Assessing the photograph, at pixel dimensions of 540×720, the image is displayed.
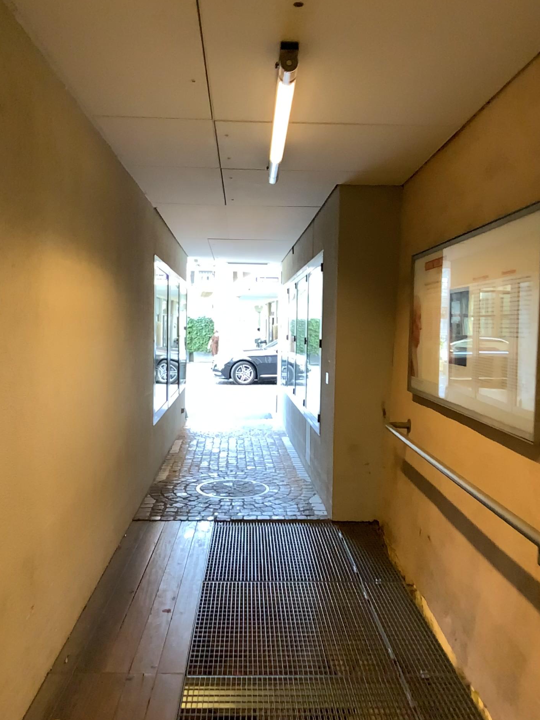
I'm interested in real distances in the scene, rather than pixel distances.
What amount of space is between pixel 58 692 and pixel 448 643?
175cm

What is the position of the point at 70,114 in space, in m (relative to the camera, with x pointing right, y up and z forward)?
(-0.94, 1.15, 2.90)

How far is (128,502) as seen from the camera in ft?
14.8

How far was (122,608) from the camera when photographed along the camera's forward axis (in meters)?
3.25

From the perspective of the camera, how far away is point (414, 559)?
12.2ft

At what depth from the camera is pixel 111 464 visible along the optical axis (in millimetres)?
3851

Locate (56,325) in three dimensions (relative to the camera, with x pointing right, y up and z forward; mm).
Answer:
(-930, 149, 2683)

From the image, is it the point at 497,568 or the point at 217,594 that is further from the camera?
the point at 217,594

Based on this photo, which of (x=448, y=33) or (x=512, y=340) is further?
(x=512, y=340)

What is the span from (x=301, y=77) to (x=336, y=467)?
9.83 feet

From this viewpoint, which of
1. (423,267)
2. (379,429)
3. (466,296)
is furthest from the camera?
(379,429)

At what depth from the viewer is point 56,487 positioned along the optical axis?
2.70m

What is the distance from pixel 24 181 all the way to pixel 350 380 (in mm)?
3038

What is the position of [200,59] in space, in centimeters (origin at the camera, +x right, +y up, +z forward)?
(-28, 119, 244)

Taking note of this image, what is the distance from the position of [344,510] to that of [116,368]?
207 centimetres

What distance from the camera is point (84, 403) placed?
10.5ft

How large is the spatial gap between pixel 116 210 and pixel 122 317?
2.34 feet

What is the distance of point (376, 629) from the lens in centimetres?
310

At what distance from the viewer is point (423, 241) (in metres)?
3.98

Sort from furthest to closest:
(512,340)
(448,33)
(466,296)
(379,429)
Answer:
(379,429) → (466,296) → (512,340) → (448,33)

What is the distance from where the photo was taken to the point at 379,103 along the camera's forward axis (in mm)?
2873

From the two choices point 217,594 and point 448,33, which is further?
point 217,594

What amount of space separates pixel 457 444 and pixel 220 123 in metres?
2.05
